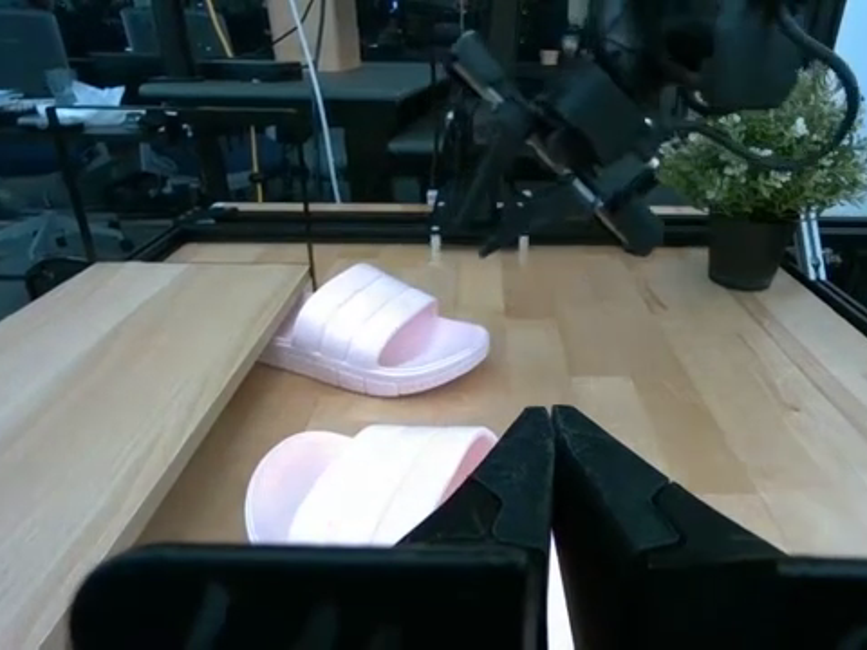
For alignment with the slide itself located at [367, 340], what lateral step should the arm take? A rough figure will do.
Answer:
Left 0.10 meters.
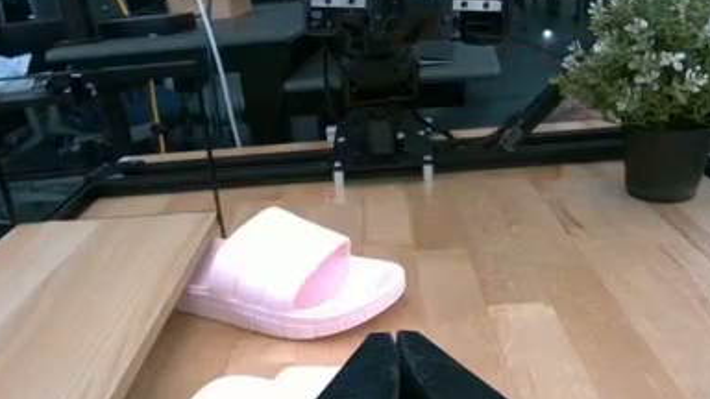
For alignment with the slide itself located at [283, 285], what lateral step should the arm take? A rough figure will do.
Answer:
Left 0.05 meters.
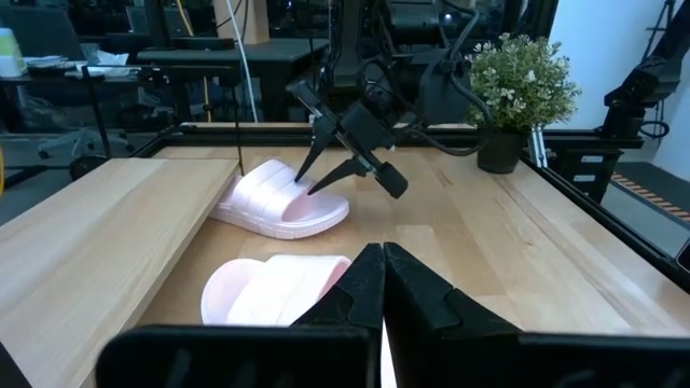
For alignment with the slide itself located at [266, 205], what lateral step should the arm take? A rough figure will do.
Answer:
Left 0.11 meters.
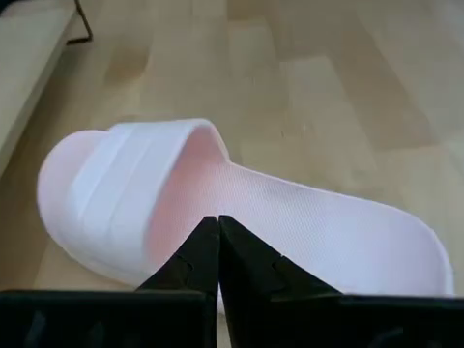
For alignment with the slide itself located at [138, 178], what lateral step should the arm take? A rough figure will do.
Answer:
Left 0.04 meters.
